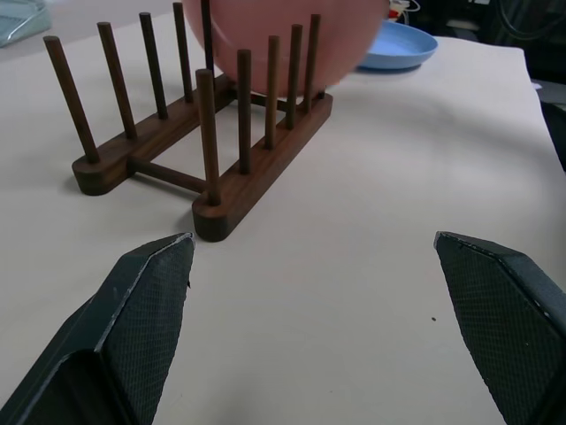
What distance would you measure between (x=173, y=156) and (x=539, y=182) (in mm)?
299

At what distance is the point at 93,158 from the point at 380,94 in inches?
12.23

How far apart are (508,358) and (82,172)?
24.2 cm

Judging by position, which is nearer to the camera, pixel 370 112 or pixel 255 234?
pixel 255 234

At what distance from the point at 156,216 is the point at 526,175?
0.297 m

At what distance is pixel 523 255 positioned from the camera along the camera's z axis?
0.076 meters

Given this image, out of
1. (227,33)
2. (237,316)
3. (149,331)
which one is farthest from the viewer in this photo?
(227,33)

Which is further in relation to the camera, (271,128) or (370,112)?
(370,112)

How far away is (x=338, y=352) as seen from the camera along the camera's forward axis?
0.159m

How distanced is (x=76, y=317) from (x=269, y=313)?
0.120 meters

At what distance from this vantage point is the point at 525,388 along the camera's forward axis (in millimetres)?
66

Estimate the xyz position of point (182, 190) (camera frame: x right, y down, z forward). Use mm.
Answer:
(-71, -16, 245)

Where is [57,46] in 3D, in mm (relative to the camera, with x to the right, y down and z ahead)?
(-123, -91, 188)

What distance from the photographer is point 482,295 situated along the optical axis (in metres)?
0.080

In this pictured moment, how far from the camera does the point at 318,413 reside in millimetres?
138

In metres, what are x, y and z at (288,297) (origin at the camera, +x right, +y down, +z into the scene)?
(0.003, 0.043, 0.182)

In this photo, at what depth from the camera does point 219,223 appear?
0.204m

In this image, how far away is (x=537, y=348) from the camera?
0.205 ft

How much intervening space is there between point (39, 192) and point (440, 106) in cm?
38.8

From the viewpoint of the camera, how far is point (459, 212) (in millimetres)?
249

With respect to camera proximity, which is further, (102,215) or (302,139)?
(302,139)

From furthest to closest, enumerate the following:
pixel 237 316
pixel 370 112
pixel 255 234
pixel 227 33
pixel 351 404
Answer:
pixel 370 112 > pixel 227 33 > pixel 255 234 > pixel 237 316 > pixel 351 404

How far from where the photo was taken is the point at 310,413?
137mm
